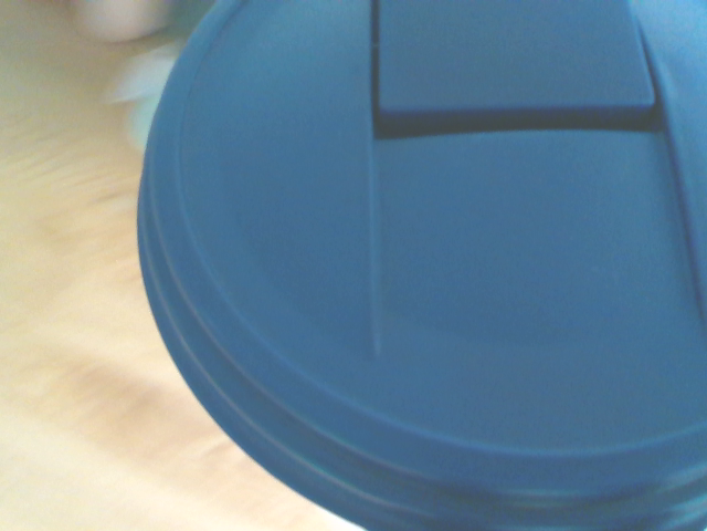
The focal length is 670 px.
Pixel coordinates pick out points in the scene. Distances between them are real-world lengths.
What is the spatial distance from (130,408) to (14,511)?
86mm

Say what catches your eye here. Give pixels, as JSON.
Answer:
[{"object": "navy-blue lid", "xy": [442, 277]}]

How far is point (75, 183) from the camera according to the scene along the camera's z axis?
1.648 feet

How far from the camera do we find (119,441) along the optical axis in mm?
430

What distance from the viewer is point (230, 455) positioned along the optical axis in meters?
0.436

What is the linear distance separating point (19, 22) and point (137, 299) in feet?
0.873

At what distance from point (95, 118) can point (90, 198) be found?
71 mm

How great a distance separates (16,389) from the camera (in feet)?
1.426

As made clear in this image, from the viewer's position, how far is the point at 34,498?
409mm

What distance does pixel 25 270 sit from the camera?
47.0cm

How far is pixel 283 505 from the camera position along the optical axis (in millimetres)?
428

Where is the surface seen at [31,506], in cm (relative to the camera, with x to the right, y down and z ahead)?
(-19.5, 14.8, 40.7)

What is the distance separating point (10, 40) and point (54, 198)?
0.153m

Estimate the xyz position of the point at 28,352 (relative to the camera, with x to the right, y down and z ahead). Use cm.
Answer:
(-21.5, 6.1, 44.6)

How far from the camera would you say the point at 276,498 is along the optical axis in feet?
1.406
